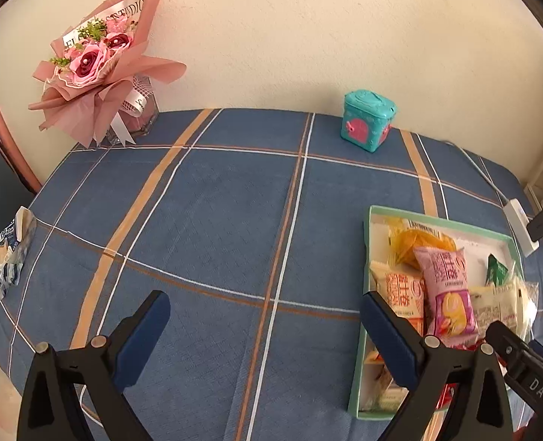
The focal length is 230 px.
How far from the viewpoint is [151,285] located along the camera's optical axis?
9.20 inches

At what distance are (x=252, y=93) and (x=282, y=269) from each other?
1.210 ft

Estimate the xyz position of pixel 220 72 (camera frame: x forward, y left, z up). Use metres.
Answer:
(0.395, 0.101, 0.307)

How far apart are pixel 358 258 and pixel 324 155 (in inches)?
7.00

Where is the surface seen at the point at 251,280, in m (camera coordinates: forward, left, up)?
(0.238, 0.021, -0.064)

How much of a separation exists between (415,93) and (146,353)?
1.743 feet

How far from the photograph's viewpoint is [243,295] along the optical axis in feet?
0.750

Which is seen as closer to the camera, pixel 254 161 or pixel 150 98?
pixel 254 161

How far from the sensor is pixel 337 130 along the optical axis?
0.396m

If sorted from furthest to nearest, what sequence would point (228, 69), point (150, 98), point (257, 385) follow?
point (150, 98) → point (228, 69) → point (257, 385)

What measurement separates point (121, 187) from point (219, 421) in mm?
370

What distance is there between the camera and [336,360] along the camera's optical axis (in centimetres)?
18.6

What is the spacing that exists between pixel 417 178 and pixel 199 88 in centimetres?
46.4

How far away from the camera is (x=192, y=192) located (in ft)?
1.031

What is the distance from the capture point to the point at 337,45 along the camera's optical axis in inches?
12.40

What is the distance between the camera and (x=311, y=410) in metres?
0.157

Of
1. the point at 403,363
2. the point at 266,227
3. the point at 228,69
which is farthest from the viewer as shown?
the point at 228,69

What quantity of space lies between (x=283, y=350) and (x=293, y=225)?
143 mm

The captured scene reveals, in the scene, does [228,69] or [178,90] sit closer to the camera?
[228,69]

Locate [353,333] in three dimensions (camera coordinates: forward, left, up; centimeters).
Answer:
(20.0, -8.3, -11.2)

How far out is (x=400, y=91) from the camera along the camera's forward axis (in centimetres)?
35.0

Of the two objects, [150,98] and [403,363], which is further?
[150,98]

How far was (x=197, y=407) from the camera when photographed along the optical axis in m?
0.157
